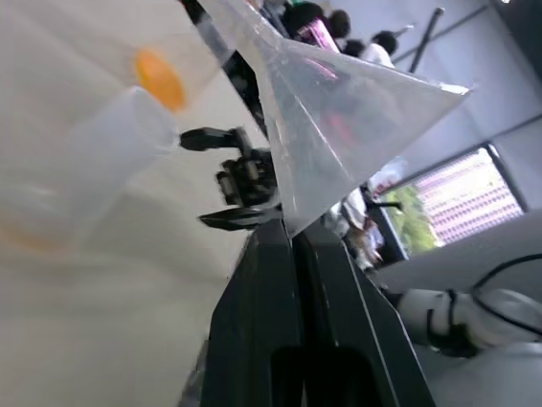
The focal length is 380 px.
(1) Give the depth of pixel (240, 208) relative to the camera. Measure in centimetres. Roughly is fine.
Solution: Around 34 cm
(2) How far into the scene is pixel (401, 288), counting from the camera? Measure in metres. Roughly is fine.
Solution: Around 0.49 m
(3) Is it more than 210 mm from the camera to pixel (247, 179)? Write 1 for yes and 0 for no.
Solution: 1
